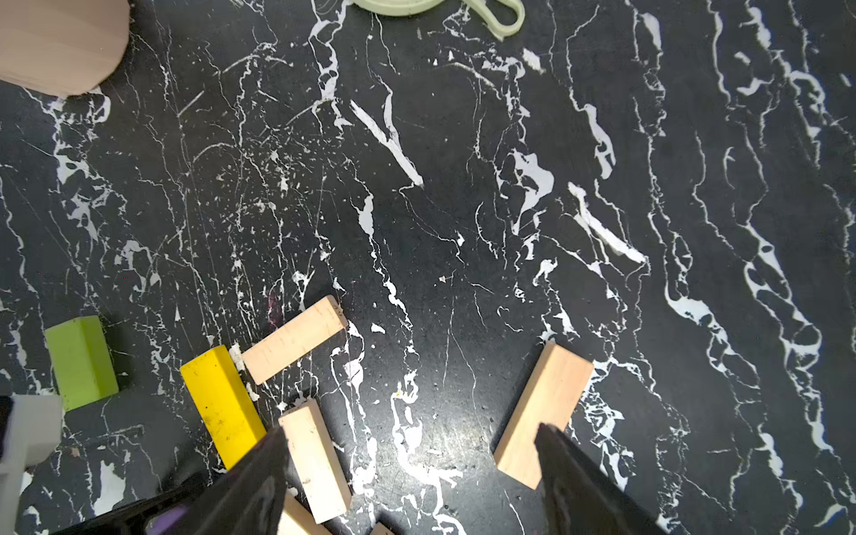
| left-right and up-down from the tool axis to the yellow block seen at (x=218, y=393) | left by 0.145 m, then down by 0.084 m |
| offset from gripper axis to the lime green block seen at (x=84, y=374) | left by 0.247 m, then down by 0.075 m |
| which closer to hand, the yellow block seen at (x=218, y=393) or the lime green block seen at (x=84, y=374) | the yellow block |
